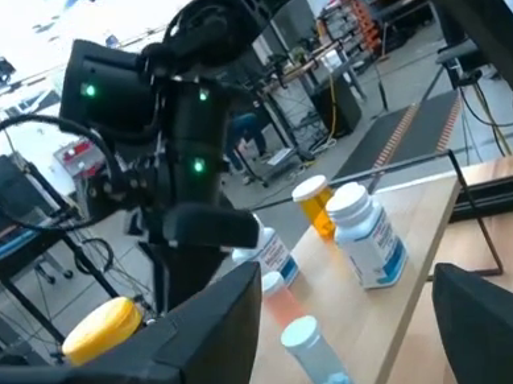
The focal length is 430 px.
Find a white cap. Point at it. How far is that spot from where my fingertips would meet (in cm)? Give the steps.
Where the fingertips would meet: at (349, 280), depth ≈ 11.0 cm
White cap: at (310, 188), depth ≈ 49.2 cm
Ahead = object depth - fingertip depth = 49.2 - 11.0 = 38.2 cm
Right of the fingertips ≈ -0.9 cm
Down from the fingertips ≈ -4.0 cm
Straight-line distance = sqrt(ahead^2 + right^2 + down^2) = sqrt(38.2^2 + (-0.9)^2 + (-4.0)^2) = 38.4 cm
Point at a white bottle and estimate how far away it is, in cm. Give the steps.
Pixel: (368, 240)
Edge pixels: (339, 189), (392, 284)
Size in pixels = sqrt((392 - 339)^2 + (284 - 189)^2) = 109 px
Actual size ≈ 9.3 cm
Distance from the camera = focal length * actual size / size in pixels = 430 * 9.3 / 109 = 36.7 cm
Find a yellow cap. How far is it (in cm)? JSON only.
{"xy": [111, 322], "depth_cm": 25.2}
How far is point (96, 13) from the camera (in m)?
4.631
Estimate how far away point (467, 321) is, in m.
0.087
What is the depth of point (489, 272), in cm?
53.8
